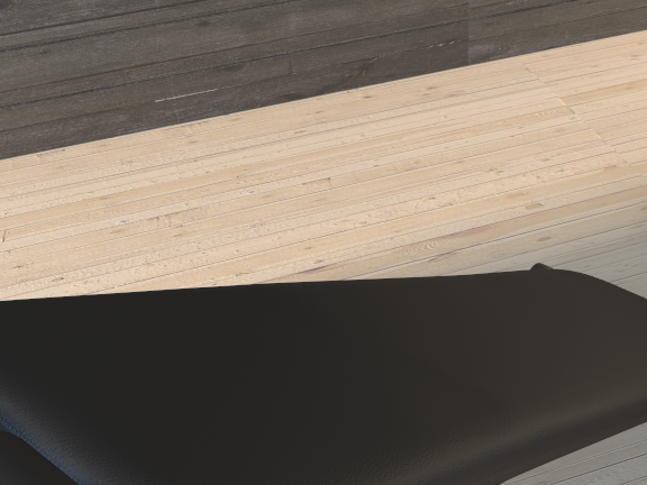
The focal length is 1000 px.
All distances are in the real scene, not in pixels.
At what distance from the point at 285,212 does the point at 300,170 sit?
0.52ft

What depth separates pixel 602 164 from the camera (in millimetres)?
2049

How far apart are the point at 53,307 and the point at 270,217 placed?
3.95ft

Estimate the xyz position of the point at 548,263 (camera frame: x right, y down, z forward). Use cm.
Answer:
(41, 4, 180)

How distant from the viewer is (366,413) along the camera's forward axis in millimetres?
758

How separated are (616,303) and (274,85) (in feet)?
3.79

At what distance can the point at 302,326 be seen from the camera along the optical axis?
914 mm

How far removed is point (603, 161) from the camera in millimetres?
2058

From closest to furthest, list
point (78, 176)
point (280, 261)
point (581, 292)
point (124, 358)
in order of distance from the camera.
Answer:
point (124, 358), point (581, 292), point (280, 261), point (78, 176)

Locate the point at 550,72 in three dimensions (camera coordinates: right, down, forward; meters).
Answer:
(0.56, -0.42, 2.39)

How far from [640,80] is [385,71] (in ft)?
2.01

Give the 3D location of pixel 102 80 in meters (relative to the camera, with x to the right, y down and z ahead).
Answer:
(-0.48, -0.35, 2.21)

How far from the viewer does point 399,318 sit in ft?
3.37

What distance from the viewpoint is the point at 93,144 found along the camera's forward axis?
2272mm

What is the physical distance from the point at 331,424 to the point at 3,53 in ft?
5.35

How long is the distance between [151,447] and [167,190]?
1.51 m

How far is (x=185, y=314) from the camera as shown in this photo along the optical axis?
86 centimetres

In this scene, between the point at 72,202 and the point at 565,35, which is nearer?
the point at 72,202

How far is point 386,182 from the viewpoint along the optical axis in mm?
2056

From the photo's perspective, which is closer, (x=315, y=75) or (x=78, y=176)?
(x=78, y=176)

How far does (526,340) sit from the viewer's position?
1088 millimetres

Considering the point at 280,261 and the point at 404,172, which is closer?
the point at 280,261

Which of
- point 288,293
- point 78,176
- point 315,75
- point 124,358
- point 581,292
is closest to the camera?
point 124,358
